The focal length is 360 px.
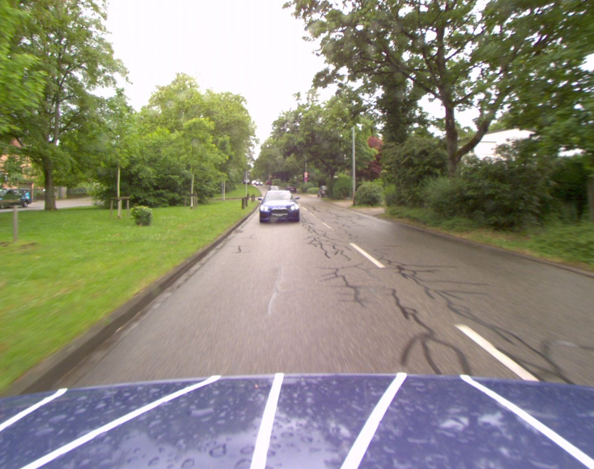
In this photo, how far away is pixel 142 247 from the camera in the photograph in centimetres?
934

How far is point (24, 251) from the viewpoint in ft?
27.1

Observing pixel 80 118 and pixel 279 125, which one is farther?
pixel 279 125

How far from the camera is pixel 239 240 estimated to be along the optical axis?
12.1 m

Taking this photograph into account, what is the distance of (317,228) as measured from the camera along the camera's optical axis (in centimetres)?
1460

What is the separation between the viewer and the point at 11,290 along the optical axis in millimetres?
5385

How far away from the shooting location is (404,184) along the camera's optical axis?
60.2 ft

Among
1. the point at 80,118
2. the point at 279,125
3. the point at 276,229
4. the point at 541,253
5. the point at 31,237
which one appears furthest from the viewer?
the point at 279,125

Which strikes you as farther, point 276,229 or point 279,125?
point 279,125

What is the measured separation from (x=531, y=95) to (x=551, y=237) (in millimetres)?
3505

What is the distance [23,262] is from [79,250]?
1426 millimetres

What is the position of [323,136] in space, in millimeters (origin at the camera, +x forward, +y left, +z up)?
(35751, -2641, 9931)

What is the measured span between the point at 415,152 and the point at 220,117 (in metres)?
32.2

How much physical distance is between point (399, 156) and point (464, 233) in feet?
22.1

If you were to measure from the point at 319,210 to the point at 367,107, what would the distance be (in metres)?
7.72

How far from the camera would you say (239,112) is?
4548 cm

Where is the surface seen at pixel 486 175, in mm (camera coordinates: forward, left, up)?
(11321, -5841, 1862)

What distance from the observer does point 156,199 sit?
28.1 m

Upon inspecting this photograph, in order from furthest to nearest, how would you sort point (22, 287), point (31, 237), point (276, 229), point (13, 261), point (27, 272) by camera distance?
point (276, 229) > point (31, 237) > point (13, 261) > point (27, 272) > point (22, 287)

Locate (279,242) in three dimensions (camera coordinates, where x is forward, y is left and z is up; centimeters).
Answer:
(1119, 56, -22)

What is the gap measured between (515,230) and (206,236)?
9769 millimetres

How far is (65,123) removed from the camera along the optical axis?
91.1ft

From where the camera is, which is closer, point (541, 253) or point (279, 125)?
point (541, 253)
